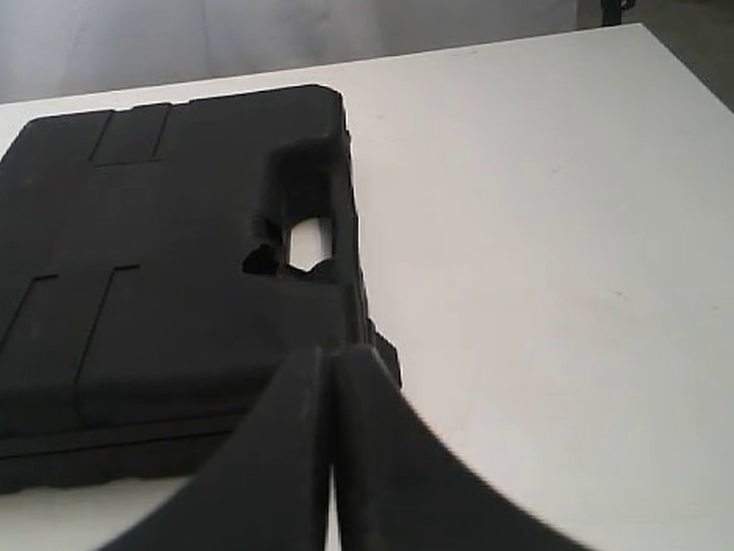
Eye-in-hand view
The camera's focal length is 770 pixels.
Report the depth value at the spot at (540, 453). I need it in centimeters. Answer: Close to 33.3 centimetres.
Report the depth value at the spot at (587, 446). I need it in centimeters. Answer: Close to 33.3 centimetres.
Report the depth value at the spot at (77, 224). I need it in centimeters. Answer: Close to 39.4 centimetres.
